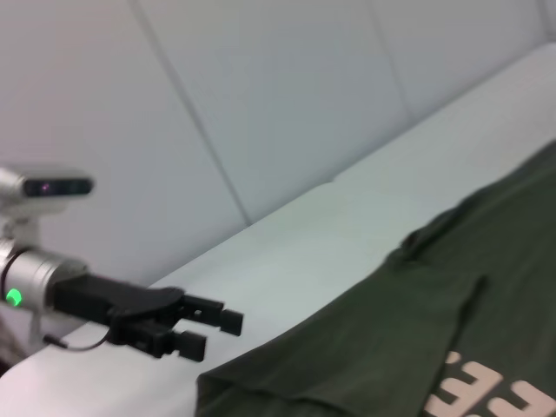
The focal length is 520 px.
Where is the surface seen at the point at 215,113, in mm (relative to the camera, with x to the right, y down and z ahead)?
(-109, -156, 846)

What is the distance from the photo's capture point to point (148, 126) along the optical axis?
31.80 inches

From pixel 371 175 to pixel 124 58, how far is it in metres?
0.416

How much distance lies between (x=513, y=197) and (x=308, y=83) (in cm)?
43.5

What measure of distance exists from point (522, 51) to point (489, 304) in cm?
81.9

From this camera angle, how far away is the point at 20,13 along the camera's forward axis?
71.2cm

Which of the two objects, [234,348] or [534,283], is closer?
[534,283]

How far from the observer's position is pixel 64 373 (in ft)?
2.204

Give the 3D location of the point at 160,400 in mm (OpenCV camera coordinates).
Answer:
(-120, 187, 519)

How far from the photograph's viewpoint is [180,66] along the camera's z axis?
2.665 feet

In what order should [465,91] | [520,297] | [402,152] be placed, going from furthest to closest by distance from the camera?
[465,91] → [402,152] → [520,297]

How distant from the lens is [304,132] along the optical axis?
0.915m

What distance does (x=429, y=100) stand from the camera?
100.9cm

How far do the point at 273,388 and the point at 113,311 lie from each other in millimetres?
149

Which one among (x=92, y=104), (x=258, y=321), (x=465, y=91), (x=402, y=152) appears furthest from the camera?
(x=465, y=91)

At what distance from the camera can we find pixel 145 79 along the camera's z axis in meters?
0.794

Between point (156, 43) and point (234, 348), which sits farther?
point (156, 43)

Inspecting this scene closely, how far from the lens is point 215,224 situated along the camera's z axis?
87.9 cm

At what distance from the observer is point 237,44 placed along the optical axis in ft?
2.762

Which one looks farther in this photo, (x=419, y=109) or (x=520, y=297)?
(x=419, y=109)

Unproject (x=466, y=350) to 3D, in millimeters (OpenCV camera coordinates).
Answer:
(139, 106, 400)

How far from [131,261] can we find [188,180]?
0.156 m

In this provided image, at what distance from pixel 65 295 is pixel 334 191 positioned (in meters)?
0.506
